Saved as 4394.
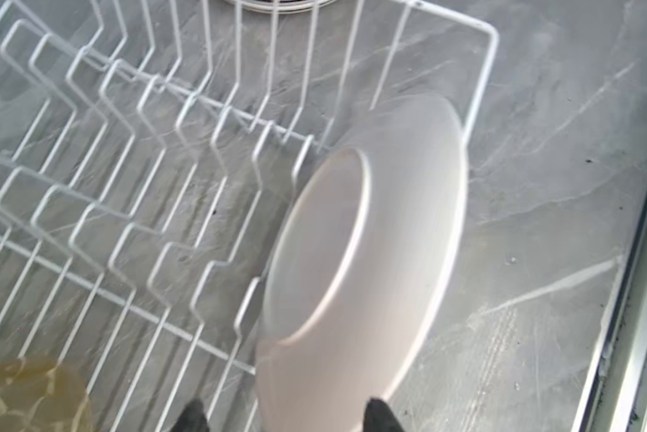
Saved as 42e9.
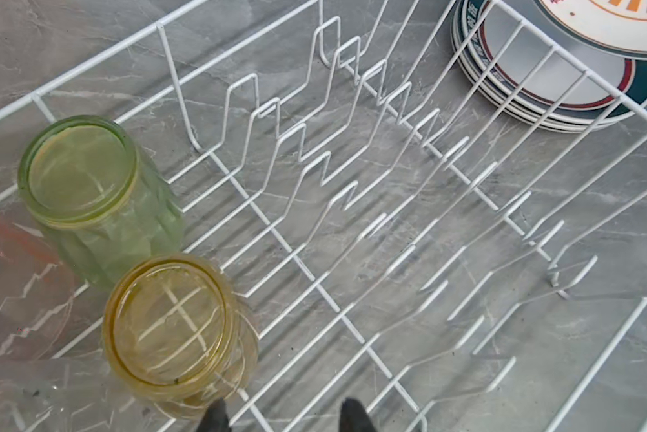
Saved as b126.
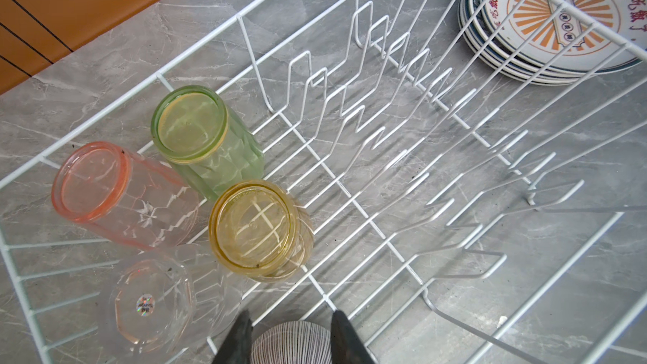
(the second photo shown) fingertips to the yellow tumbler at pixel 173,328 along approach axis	9 centimeters
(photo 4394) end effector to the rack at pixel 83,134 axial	27 centimeters
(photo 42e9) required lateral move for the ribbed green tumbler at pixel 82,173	Left
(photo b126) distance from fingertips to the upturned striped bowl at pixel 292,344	13 centimeters
